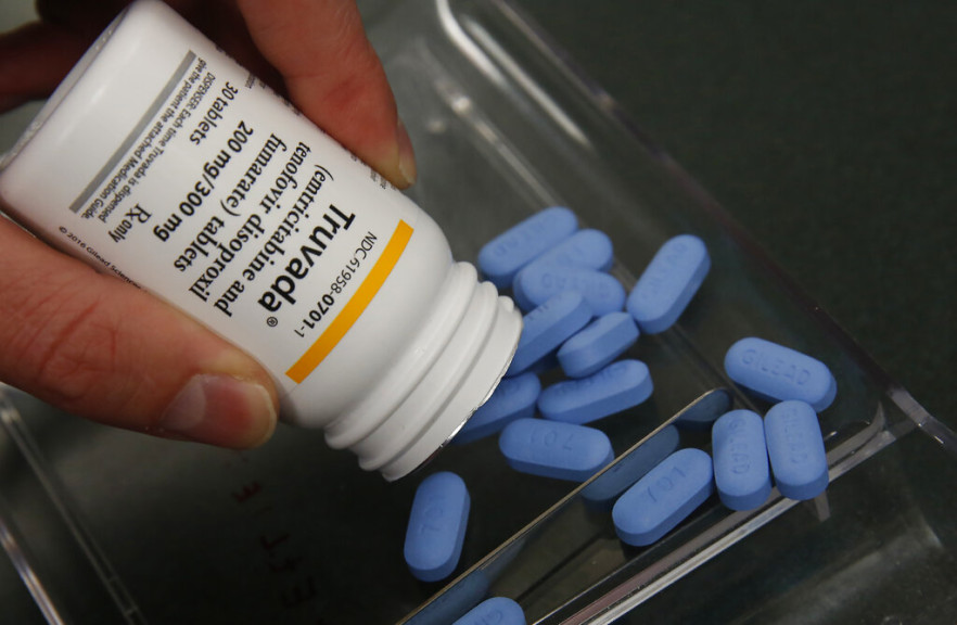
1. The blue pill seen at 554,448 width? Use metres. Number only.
0.01
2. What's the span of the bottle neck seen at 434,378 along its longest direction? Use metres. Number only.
0.03
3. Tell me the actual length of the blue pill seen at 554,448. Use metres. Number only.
0.02
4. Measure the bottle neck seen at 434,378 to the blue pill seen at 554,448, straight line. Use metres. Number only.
0.04
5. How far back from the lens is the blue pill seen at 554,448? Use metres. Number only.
0.22
